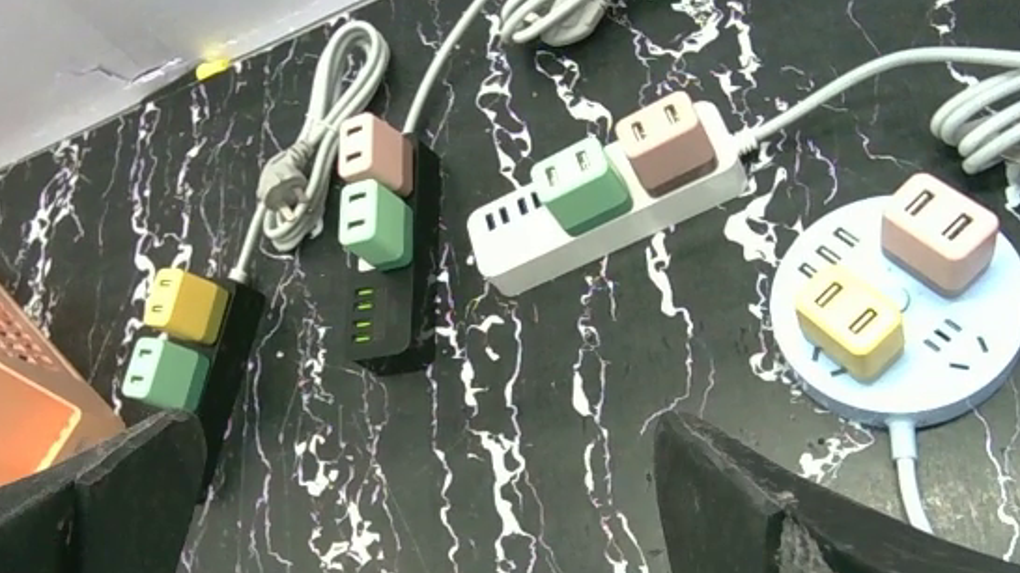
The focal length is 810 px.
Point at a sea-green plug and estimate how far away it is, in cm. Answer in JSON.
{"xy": [374, 223], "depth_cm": 47.3}
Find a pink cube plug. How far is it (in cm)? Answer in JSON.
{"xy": [940, 232], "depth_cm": 33.0}
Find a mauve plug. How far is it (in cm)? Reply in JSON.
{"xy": [378, 152], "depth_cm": 49.4}
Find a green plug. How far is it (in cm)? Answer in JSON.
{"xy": [585, 185], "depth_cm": 41.8}
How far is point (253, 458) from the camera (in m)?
0.556
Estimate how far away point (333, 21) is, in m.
0.670
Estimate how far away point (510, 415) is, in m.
0.477
